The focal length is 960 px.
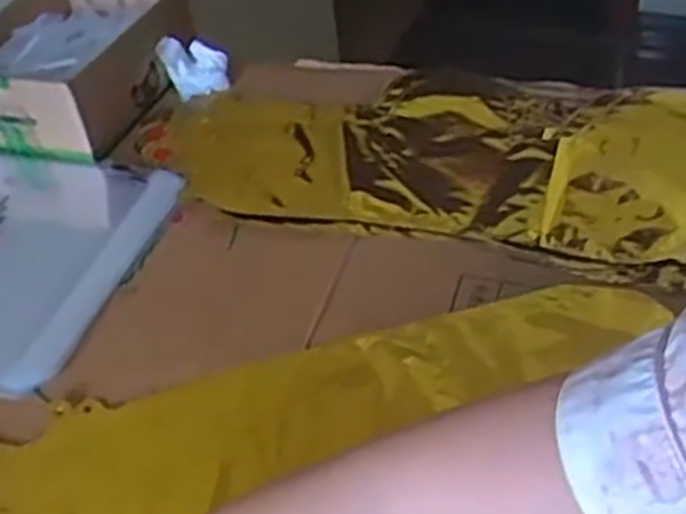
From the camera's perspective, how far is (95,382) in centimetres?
57.3

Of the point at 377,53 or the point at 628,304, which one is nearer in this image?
the point at 628,304

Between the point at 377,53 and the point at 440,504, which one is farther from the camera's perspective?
the point at 377,53

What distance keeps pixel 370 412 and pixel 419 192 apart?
0.222m

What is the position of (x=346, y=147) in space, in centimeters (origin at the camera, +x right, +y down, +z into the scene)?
(0.3, -8.5, 74.8)

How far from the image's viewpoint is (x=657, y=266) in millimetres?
627

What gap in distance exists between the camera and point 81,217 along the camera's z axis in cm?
82.7

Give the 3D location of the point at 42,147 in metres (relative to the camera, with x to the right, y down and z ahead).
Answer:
(-0.234, -0.085, 0.758)

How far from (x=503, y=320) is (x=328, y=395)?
128 millimetres

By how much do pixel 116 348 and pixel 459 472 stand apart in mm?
333

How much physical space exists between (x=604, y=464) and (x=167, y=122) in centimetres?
57.2

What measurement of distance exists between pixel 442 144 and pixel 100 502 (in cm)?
37.0

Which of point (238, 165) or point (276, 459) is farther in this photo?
point (238, 165)

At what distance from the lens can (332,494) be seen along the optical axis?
0.323 m

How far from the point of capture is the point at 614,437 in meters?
0.286

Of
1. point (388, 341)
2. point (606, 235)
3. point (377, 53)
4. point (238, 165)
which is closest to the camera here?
point (388, 341)

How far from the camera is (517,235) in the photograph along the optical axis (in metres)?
0.657

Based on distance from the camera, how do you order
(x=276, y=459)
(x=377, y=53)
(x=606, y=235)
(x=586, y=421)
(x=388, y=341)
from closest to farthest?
(x=586, y=421) → (x=276, y=459) → (x=388, y=341) → (x=606, y=235) → (x=377, y=53)

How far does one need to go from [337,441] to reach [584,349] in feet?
0.539

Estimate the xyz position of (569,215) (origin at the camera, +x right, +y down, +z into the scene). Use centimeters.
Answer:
(15.8, -2.9, 66.7)

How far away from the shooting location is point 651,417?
281 millimetres

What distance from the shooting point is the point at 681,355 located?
0.284 meters

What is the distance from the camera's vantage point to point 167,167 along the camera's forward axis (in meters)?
0.736
